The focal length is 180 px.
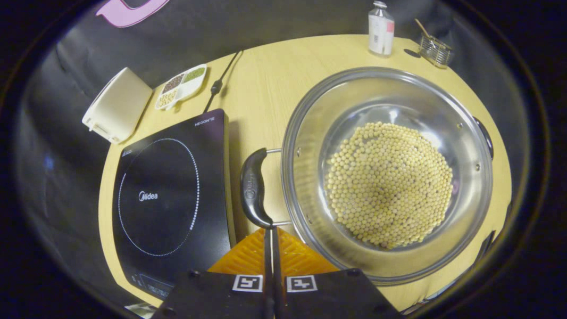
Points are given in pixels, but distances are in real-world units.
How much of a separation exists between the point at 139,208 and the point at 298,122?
0.27m

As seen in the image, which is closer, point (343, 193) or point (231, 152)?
point (343, 193)

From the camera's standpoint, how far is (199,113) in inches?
12.20

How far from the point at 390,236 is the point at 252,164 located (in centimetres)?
19.5

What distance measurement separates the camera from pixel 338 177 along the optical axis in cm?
20.9

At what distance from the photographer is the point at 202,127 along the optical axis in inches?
8.65

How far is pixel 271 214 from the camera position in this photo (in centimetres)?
20.6

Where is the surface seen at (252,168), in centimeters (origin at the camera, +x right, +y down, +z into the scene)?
(-2.8, 1.0, 15.5)

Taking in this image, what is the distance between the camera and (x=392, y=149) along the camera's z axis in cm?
20.7

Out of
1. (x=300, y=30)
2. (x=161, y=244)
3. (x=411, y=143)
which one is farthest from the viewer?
(x=300, y=30)

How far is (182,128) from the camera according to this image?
8.87 inches

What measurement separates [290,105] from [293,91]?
0.130 ft

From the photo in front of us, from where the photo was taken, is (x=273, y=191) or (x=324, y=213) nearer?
(x=324, y=213)

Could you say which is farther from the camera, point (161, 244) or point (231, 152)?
point (231, 152)

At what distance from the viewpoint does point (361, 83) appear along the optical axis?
0.19 metres

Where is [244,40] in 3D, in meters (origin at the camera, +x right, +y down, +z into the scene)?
(-0.106, -0.390, 0.367)

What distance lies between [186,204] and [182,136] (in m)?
0.12

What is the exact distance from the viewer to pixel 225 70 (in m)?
0.34

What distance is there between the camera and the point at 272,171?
0.755ft

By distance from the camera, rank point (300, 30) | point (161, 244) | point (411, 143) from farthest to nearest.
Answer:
point (300, 30) > point (411, 143) > point (161, 244)

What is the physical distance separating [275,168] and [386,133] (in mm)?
173

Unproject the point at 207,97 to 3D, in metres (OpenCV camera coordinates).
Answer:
(-0.167, -0.157, 0.328)
